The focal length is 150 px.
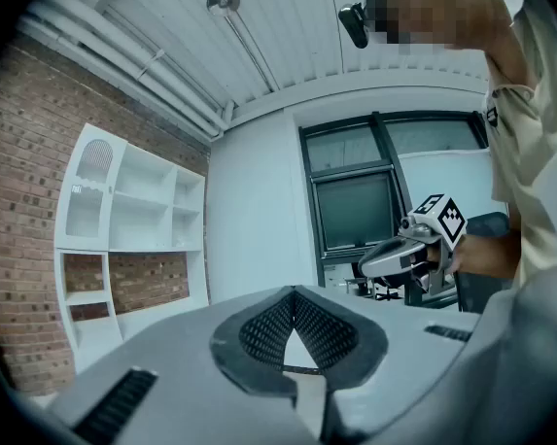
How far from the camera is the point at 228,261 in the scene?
4.864 feet

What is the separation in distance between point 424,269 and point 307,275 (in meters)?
1.056

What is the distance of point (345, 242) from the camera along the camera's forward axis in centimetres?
147.1

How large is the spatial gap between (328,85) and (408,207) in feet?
5.245

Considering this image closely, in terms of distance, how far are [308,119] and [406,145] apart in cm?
126.9

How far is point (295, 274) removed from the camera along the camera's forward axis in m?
1.221

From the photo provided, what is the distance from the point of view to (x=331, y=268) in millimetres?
1539

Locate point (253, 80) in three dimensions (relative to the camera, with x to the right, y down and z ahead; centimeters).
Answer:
(-31.4, -156.9, 122.6)

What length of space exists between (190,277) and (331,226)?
1505 millimetres

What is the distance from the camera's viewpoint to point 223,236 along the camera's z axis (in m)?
1.541

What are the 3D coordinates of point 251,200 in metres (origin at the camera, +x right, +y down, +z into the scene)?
(-0.273, -0.217, 1.453)

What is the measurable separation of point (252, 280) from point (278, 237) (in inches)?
19.39

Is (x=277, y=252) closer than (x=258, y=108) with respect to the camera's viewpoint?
Yes

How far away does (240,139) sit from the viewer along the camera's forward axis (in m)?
1.622

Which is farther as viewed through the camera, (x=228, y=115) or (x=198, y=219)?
(x=228, y=115)

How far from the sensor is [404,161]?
4.233 ft

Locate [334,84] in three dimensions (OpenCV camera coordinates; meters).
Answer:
(0.603, -1.555, 1.185)

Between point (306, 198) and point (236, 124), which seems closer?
point (306, 198)

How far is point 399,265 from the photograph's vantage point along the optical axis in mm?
173

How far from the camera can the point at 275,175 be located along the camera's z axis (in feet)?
4.545

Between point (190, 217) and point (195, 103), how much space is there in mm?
1057

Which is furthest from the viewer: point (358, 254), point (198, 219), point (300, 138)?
point (300, 138)

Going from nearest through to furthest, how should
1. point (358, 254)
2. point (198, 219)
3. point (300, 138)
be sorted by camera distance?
point (198, 219) → point (358, 254) → point (300, 138)
